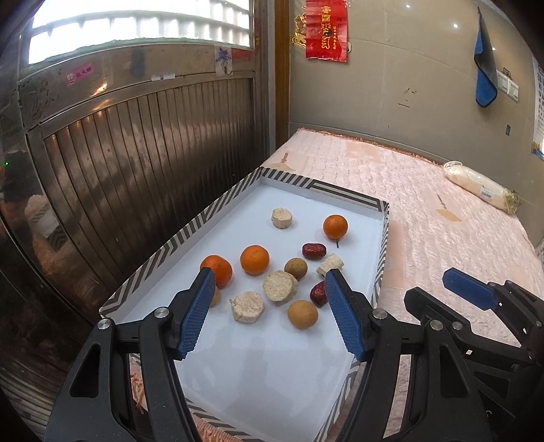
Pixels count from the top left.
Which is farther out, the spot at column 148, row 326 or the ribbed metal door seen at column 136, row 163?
The ribbed metal door seen at column 136, row 163
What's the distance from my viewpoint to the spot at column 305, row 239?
10.7 inches
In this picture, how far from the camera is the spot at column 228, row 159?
22.8 inches
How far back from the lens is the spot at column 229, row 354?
6.3 inches
